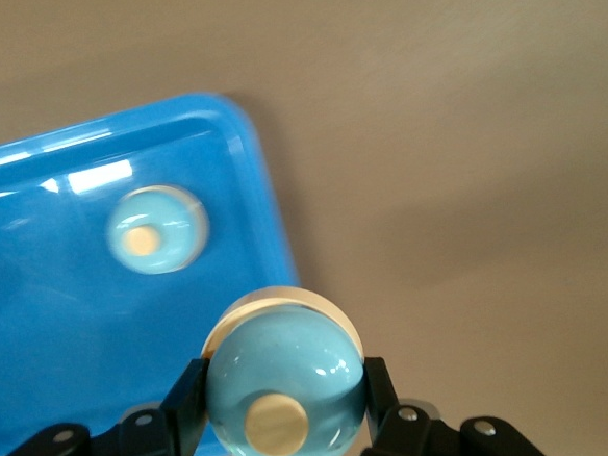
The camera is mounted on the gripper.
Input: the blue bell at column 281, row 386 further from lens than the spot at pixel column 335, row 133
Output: No
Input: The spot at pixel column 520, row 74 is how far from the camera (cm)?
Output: 27.8
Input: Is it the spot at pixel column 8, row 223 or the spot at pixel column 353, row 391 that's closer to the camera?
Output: spot at pixel column 353, row 391
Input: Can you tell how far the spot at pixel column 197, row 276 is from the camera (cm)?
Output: 31.0
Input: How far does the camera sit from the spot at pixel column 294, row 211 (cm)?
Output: 29.9
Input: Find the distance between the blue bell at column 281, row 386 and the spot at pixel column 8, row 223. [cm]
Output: 28.2
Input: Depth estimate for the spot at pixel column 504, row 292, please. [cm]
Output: 31.3
